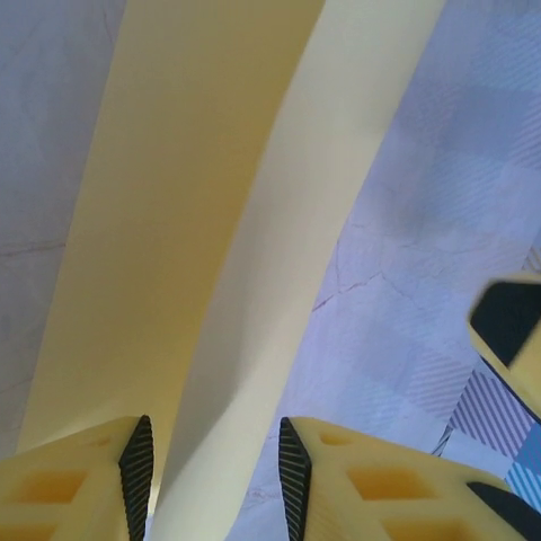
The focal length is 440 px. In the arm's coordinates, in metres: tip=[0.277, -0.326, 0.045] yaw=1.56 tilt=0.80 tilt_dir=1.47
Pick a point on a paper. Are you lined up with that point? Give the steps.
Paper: pixel (185, 225)
Going straight down, the gripper lands at: (138, 379)
Error right in the image ≈ 0.017 m
Error up in the image ≈ 0.035 m
Image right, in the arm's axes = (cos(yaw), sin(yaw)) = (cos(1.56), sin(1.56)) = (0.011, 1.000)
Image up, in the arm's axes = (-sin(yaw), cos(yaw)) = (-1.000, 0.011)
Move = error right × image right + error up × image up = 0.017 × (0.011, 1.000) + 0.035 × (-1.000, 0.011) = (-0.035, 0.017) m
New position = tip + move = (0.277, -0.326) + (-0.035, 0.017) = (0.242, -0.309) m
Distance to move = √((-0.035)² + 0.017²) = 0.039 m
Lined up (within 0.02 m)? 0.039 ≥ 0.02, so no
